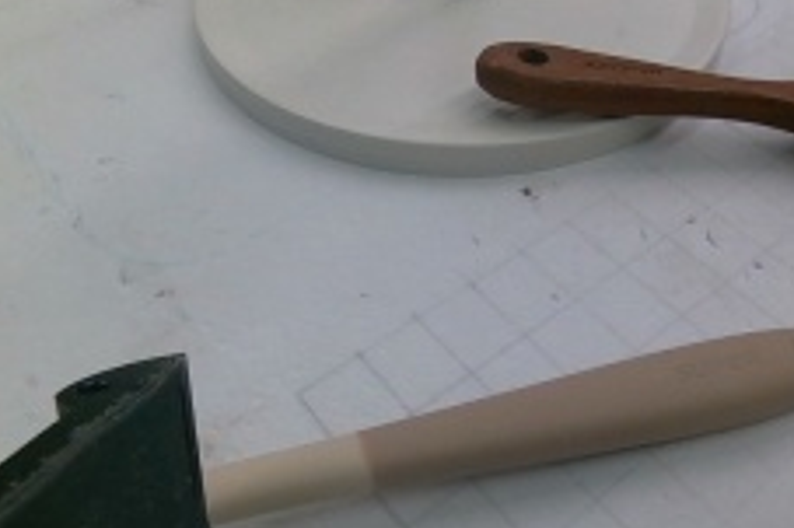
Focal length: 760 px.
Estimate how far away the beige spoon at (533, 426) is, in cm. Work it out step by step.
Physical span: about 2.0 cm
Edge pixels: (525, 384), (541, 466)
Span in pixels = sqrt((541 - 525)^2 + (466 - 384)^2) = 84 px
Depth = focal length * physical span / span in pixels = 760 * 2.0 / 84 = 18.1 cm
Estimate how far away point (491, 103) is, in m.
0.254
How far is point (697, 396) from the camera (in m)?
0.183
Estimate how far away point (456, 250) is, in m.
0.229
